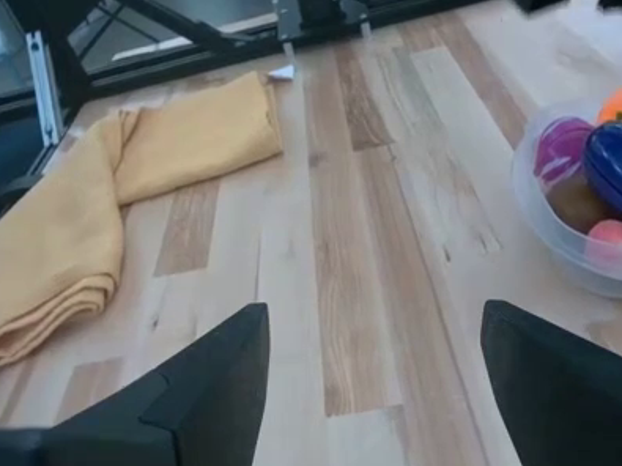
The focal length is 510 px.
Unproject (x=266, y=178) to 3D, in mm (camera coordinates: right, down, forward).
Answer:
(-41, -51, 483)

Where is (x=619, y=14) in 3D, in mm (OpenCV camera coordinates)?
(344, -243, 555)

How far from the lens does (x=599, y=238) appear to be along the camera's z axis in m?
0.268

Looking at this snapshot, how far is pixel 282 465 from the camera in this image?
0.274m

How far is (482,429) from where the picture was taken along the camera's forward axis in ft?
0.855

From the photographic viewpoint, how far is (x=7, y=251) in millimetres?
473

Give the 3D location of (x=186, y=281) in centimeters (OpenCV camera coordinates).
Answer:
(-9.7, 3.7, 40.3)

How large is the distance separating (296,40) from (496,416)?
567 mm

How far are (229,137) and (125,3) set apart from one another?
11.58 inches

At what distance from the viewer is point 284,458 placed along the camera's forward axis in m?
0.276

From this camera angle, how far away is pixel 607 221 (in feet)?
0.894

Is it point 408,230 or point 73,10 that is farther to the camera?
point 73,10

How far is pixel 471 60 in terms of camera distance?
55.9 cm

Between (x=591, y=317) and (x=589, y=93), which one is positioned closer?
(x=591, y=317)

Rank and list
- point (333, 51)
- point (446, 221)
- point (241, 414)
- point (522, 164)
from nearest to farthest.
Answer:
point (241, 414) → point (522, 164) → point (446, 221) → point (333, 51)

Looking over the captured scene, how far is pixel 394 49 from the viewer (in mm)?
628

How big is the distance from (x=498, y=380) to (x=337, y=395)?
0.211 metres

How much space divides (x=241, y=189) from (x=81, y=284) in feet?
0.528

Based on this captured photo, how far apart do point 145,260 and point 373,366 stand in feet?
0.741

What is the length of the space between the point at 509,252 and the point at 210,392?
0.311 meters

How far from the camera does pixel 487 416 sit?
0.265 meters

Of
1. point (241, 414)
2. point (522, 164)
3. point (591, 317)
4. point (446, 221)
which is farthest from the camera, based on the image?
point (446, 221)
